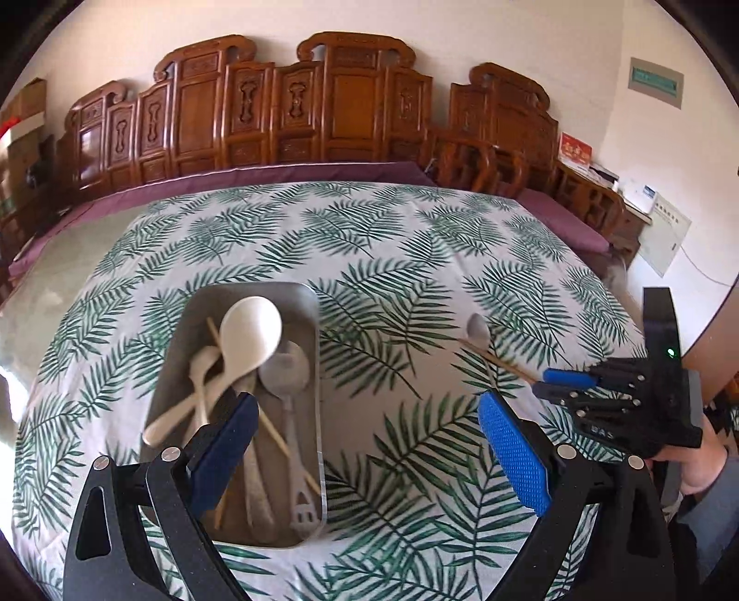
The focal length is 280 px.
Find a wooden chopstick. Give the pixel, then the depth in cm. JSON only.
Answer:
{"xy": [499, 361], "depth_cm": 27.3}

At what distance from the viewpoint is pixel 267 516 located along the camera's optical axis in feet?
0.494

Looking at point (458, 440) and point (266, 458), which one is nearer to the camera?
point (266, 458)

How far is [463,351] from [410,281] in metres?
0.116

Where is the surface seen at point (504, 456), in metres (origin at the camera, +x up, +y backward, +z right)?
(-0.050, -0.083, 0.048)

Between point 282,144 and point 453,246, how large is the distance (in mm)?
985

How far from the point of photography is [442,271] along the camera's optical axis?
374mm

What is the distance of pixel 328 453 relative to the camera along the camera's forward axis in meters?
0.194

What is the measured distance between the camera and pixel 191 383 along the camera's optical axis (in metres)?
0.197

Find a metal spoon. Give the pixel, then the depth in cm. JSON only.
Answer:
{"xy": [478, 328], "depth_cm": 30.4}

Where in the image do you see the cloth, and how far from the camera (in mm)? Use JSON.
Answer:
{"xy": [370, 241], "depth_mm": 412}

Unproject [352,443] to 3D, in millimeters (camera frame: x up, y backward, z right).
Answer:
(-99, -202, -13)

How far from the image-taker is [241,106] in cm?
87.9

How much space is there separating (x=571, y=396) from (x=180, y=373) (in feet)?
1.075

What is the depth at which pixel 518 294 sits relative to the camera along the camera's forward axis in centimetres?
35.9

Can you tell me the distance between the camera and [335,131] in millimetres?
1023

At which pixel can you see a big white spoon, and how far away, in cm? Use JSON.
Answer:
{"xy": [252, 331], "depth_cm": 21.7}

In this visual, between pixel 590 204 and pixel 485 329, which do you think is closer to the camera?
pixel 485 329

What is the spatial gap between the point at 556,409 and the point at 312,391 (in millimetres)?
242

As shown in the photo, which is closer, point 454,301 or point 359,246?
point 454,301

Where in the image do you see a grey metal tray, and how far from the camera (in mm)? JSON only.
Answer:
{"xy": [305, 296], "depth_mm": 247}

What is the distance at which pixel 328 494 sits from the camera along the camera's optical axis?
17.1 centimetres
